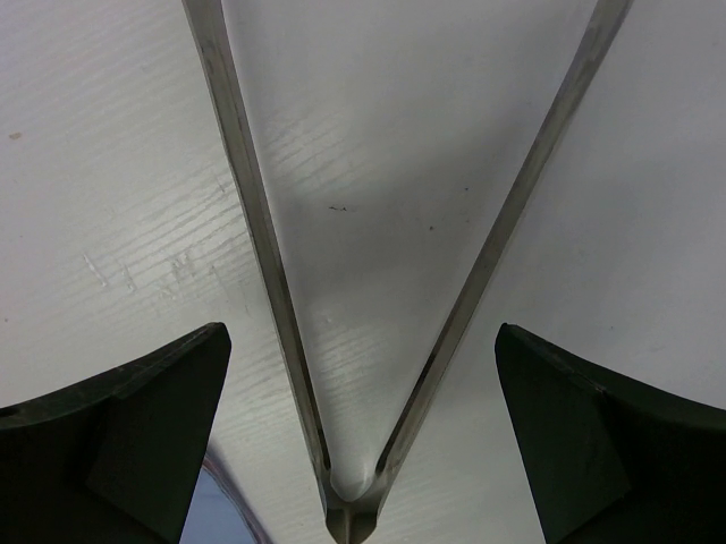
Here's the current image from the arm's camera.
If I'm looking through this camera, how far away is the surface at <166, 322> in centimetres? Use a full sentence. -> From the lens, the surface at <166, 322> is about 17.7 cm away.
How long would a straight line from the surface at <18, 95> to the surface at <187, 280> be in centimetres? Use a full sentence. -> The segment joining the surface at <18, 95> and the surface at <187, 280> has a length of 8.7 cm.
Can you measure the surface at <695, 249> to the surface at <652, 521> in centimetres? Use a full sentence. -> Going straight from the surface at <695, 249> to the surface at <652, 521> covers 13.6 cm.
